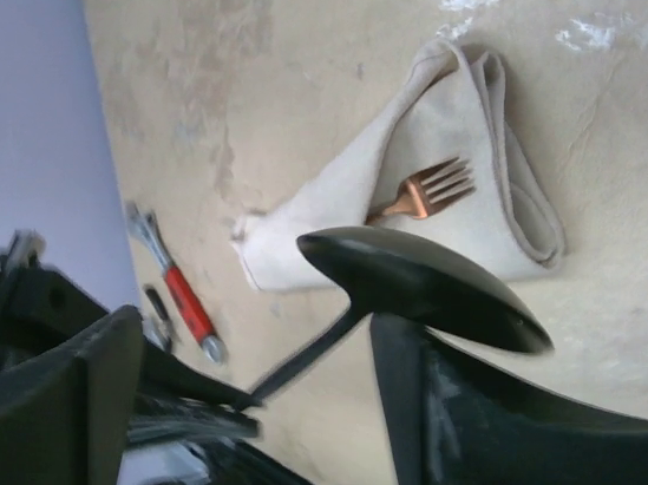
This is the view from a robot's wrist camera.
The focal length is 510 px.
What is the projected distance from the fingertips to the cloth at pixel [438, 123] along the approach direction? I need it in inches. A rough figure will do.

6

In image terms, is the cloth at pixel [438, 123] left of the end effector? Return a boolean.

false

